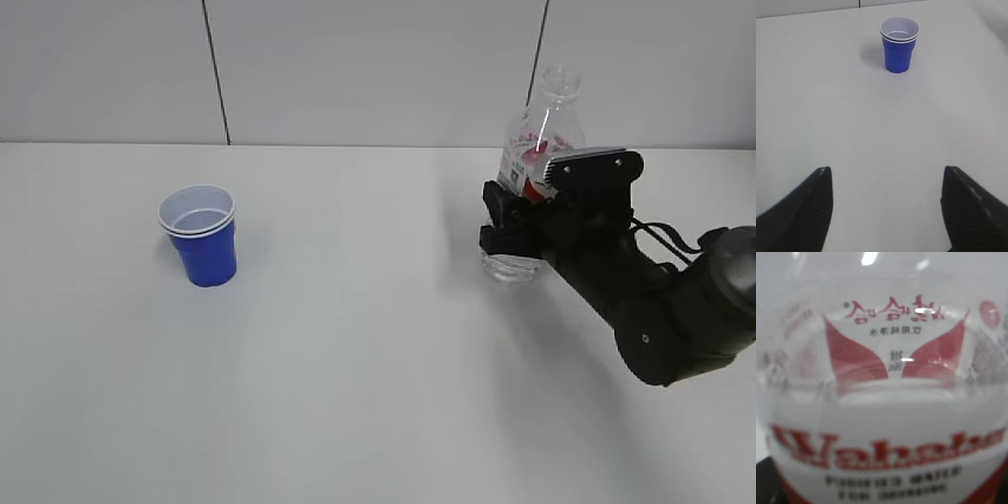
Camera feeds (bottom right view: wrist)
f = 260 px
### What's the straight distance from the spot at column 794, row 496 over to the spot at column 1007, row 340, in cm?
31.7

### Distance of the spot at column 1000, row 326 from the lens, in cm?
31.4

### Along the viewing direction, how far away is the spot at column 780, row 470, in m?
0.075

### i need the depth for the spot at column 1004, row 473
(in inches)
2.6

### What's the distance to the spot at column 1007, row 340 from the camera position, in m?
0.316

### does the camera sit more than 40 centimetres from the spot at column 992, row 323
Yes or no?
no

